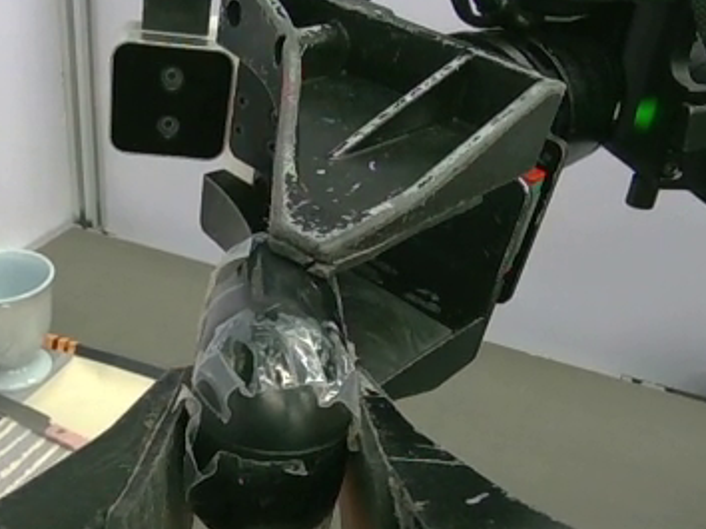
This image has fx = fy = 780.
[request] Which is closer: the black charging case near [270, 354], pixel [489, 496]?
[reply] Pixel [489, 496].
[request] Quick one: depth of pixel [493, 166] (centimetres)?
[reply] 17.3 centimetres.
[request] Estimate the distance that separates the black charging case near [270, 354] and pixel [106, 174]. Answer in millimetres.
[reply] 879 millimetres.
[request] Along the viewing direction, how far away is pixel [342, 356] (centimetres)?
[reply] 12.1 centimetres.
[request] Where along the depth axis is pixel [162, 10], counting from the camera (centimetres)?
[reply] 26.0 centimetres.
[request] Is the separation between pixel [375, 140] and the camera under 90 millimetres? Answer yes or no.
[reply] No.
